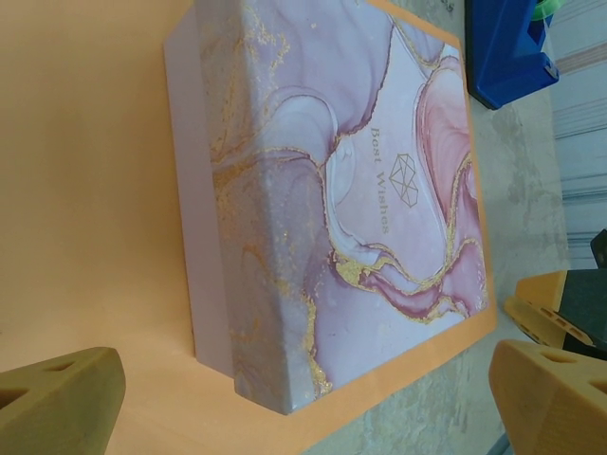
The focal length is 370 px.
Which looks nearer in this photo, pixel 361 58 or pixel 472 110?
pixel 361 58

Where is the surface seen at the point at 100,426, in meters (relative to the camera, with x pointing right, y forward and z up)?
(-0.047, 0.085, -0.047)

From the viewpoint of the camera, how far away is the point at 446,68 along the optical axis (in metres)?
0.196

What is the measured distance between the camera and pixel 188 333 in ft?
0.543

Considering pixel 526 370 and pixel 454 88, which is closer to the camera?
pixel 526 370

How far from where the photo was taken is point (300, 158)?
125 millimetres

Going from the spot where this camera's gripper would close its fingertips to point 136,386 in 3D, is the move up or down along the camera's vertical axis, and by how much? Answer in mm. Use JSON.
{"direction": "down", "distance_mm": 31}

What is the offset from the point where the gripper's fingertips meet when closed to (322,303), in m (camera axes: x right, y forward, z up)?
(0.007, 0.032, 0.008)

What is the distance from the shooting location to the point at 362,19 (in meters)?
0.151

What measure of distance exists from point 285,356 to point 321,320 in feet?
0.058

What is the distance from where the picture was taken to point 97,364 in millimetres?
84

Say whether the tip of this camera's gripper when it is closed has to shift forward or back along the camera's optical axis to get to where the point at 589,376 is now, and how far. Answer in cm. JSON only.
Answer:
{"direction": "back", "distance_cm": 2.3}

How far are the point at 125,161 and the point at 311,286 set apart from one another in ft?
0.311

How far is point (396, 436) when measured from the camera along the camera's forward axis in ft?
0.842

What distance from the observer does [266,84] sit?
11.8cm

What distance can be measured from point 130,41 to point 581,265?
2.460 ft

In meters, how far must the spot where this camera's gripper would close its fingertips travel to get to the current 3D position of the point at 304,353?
0.025

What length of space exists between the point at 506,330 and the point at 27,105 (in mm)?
440

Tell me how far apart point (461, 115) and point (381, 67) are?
0.232ft

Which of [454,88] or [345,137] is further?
[454,88]

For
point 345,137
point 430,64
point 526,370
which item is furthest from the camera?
point 430,64

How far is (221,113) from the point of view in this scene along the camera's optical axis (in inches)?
5.06

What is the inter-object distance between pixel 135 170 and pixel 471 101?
1.145ft

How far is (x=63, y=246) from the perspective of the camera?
0.137 metres

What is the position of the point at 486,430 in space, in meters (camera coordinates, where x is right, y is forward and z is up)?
(0.175, 0.344, -0.194)

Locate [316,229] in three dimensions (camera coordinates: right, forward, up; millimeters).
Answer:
(6, 127, -2)

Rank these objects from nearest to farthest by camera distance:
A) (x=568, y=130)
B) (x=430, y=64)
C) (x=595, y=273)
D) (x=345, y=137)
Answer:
(x=345, y=137) < (x=430, y=64) < (x=595, y=273) < (x=568, y=130)
